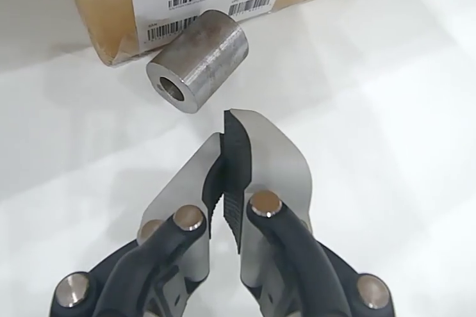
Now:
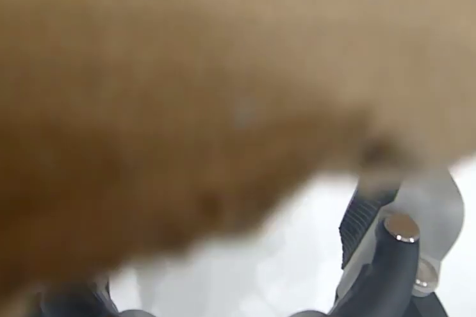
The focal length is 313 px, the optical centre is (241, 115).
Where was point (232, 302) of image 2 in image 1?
hidden
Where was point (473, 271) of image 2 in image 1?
out of view
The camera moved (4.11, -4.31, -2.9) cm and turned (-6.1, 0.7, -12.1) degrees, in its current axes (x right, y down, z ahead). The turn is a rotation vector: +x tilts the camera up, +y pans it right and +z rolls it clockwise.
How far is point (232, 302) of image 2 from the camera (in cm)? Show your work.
In image 1: hidden, so can't triangulate
Depth by eye ≈ 20.8 cm
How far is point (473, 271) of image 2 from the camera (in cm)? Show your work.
In image 1: out of view, so can't triangulate
Depth by eye ≈ 25.2 cm
